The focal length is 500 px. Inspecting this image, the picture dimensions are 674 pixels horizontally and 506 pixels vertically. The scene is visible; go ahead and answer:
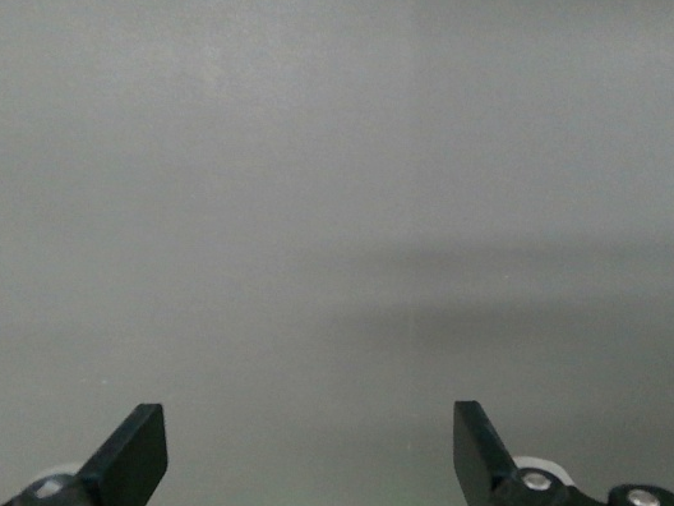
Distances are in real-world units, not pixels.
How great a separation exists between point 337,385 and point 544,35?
0.45 metres

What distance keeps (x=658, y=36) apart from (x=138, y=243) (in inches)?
23.80

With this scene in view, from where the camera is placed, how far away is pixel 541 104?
0.52m

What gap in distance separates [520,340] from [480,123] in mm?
258

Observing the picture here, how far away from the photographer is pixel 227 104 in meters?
0.53

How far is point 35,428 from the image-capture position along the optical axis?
2.055 feet

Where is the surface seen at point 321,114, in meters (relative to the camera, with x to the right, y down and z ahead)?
(-0.017, -0.149, 0.530)

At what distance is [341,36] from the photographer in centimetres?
51.1

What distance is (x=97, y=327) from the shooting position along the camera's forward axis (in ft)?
1.95

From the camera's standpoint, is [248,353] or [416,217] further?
[248,353]

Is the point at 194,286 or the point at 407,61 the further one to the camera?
the point at 194,286

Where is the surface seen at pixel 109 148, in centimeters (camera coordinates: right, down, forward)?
(-25.0, -11.5, 54.3)

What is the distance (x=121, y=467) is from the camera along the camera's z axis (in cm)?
12.3

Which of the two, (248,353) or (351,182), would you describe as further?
(248,353)

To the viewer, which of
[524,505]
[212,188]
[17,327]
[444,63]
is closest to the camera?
[524,505]

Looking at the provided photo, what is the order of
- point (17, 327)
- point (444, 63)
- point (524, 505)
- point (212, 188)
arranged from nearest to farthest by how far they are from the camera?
point (524, 505)
point (444, 63)
point (212, 188)
point (17, 327)

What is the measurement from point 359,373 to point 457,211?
0.741 ft

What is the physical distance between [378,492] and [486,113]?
485 millimetres

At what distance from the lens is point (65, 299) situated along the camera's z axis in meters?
0.58

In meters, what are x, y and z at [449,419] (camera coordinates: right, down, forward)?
(0.140, 0.206, 0.612)

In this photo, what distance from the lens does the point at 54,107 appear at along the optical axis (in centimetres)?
53.3

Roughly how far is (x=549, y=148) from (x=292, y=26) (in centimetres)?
30.4

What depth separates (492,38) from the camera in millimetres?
509
